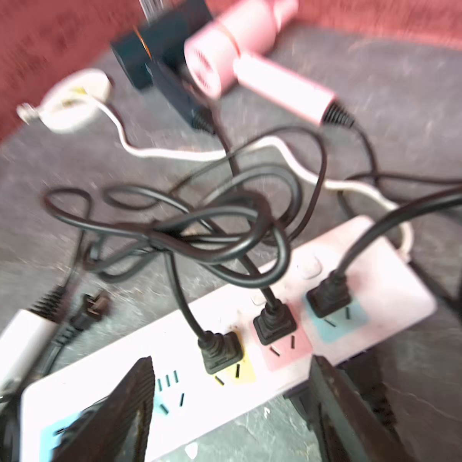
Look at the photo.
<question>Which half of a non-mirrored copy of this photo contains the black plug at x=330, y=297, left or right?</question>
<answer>Right</answer>
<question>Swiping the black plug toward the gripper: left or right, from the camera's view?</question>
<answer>Left</answer>
